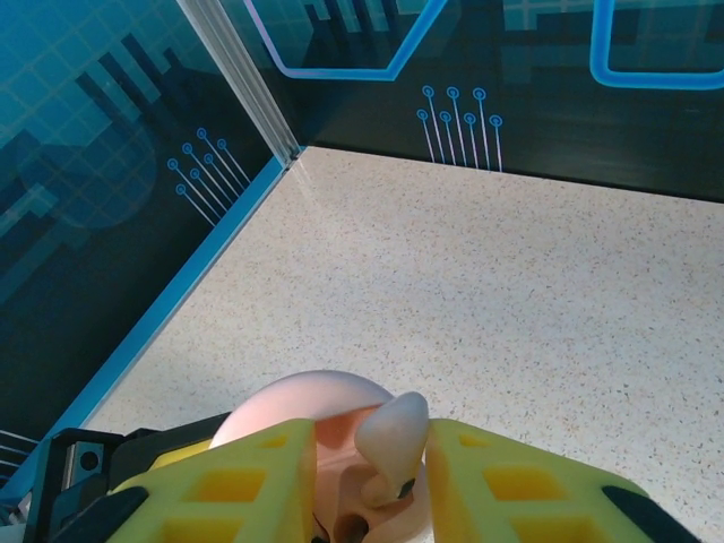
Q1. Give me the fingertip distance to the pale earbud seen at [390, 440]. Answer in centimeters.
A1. about 0.5 centimeters

